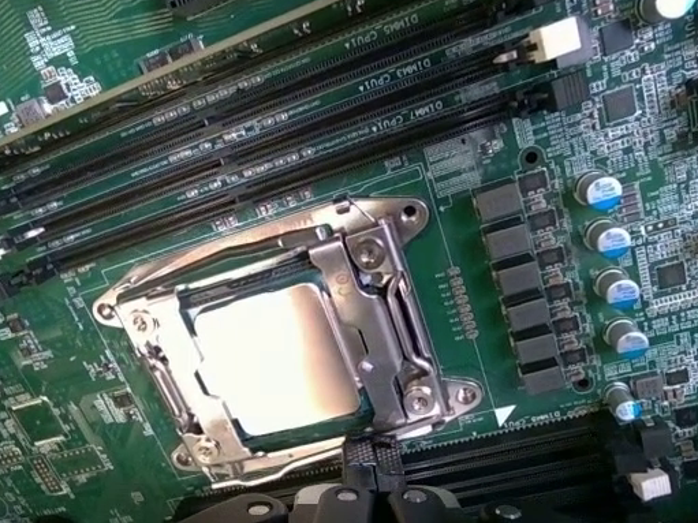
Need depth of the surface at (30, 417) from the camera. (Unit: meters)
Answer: 0.174
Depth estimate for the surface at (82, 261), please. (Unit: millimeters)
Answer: 150
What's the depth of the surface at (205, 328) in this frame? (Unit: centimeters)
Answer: 14.8
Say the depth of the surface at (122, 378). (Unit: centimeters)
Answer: 16.5
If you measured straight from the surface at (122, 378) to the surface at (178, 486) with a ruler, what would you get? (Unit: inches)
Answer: 1.7
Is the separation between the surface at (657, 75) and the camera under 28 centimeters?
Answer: yep
